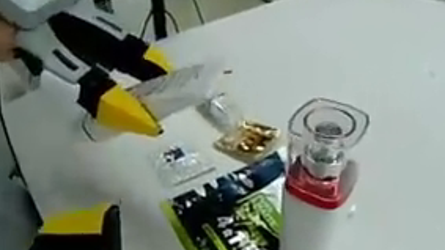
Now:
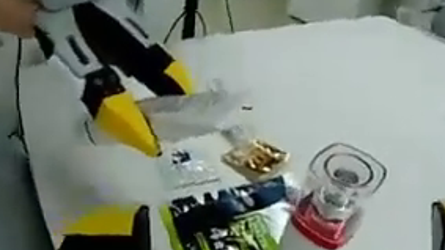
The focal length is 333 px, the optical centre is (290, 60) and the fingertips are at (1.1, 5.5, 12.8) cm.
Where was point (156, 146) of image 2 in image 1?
[156, 125]
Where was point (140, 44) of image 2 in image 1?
[115, 38]
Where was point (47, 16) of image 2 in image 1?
[27, 35]
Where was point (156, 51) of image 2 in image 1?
[131, 40]
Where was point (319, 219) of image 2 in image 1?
[313, 180]
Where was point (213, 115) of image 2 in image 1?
[197, 86]
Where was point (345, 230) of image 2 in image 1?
[341, 185]
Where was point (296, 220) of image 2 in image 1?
[290, 186]
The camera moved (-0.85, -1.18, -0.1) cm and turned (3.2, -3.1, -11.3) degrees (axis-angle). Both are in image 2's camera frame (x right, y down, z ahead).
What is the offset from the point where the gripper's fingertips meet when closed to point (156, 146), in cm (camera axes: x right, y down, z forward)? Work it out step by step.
Same point in image 1: (156, 125)
Lens distortion: too large to triangulate
Estimated depth ≈ 19.8 cm
Right of the camera ≈ -8.6 cm
Down from the camera ≈ 5.6 cm
Offset = (right, down, depth) - fingertips = (-8.6, 5.6, 19.8) - (1.1, 5.5, 12.8) = (-9.7, 0.1, 7.0) cm
Between the fingers? no
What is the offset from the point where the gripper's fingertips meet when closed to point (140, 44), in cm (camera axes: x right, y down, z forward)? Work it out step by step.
Same point in image 1: (115, 38)
Lens distortion: too large to triangulate
Estimated depth ≈ 24.4 cm
Right of the camera ≈ -11.8 cm
Down from the camera ≈ -1.2 cm
Offset = (right, down, depth) - fingertips = (-11.8, -1.2, 24.4) - (1.1, 5.5, 12.8) = (-12.9, -6.7, 11.6) cm
Between the fingers? no
